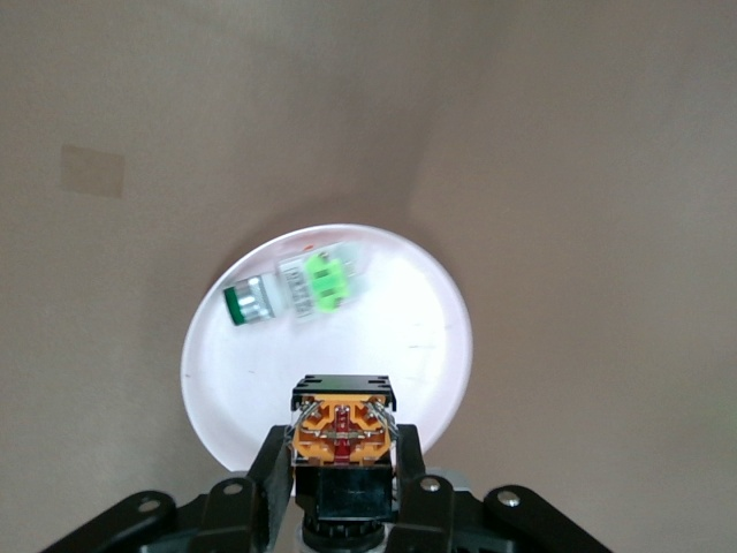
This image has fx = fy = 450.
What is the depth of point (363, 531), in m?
0.137
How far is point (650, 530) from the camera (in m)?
0.438
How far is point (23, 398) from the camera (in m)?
0.257
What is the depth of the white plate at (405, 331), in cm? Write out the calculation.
Physical size: about 18.6 cm
Edges: (182, 358), (470, 327)
Size in pixels = sqrt((470 - 182)^2 + (358 - 327)^2) = 290 px
Depth = focal length * physical size / size in pixels = 450 * 18.6 / 290 = 28.9 cm
